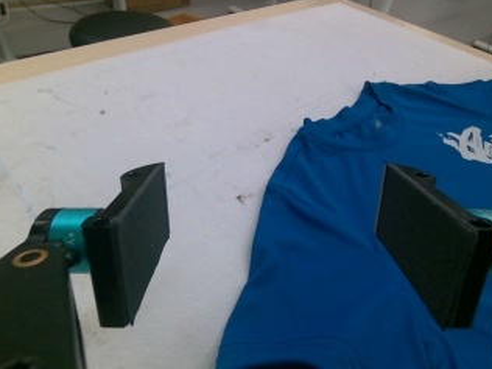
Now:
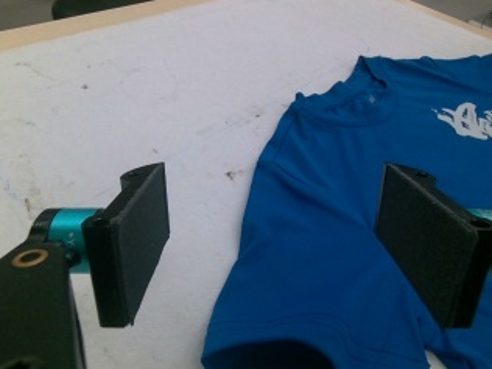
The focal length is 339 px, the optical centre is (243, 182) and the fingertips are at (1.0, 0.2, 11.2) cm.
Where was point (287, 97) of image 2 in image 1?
[295, 122]
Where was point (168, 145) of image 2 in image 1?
[181, 169]
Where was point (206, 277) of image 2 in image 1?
[217, 299]
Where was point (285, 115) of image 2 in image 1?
[294, 140]
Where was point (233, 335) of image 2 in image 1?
[243, 357]
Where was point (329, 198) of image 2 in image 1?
[336, 222]
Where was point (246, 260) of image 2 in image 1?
[256, 283]
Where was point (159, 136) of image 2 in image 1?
[172, 160]
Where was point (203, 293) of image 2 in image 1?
[214, 315]
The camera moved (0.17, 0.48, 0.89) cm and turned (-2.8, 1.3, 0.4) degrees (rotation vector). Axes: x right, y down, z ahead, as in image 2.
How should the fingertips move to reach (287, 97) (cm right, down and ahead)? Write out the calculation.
Same point in image 1: (295, 122)
Lens distortion: small
Corrected for the turn = (295, 122) rotated by (2.8, -1.3, -0.4) degrees = (287, 105)
Parallax in y = 105 − 97 = 8 px, too small to triangulate
Depth by eye ≈ 31.9 cm
Right of the camera = (x − centre x) × depth ÷ focal length = (287 − 243) × 31.9 ÷ 339 = 4.1 cm
Down from the camera = (y − centre y) × depth ÷ focal length = (97 − 182) × 31.9 ÷ 339 = -8.0 cm
Offset = (right, down, depth) − fingertips = (4.1, -8.0, 31.9) − (1.0, 0.2, 11.2) = (3.1, -8.2, 20.7) cm
If I closed now, would that point be between the fingertips? no
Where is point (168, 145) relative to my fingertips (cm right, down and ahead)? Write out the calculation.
Same point in image 1: (181, 169)
Lens distortion: small
Corrected for the turn = (181, 169) rotated by (2.8, -1.3, -0.4) degrees = (173, 153)
Parallax in y = 153 − 145 = 8 px, too small to triangulate
Depth by eye ≈ 25.5 cm
Right of the camera = (x − centre x) × depth ÷ focal length = (168 − 243) × 25.5 ÷ 339 = -5.6 cm
Down from the camera = (y − centre y) × depth ÷ focal length = (145 − 182) × 25.5 ÷ 339 = -2.8 cm
Offset = (right, down, depth) − fingertips = (-5.6, -2.8, 25.5) − (1.0, 0.2, 11.2) = (-6.6, -3.0, 14.3) cm
If I closed now, would that point be between the fingertips? no
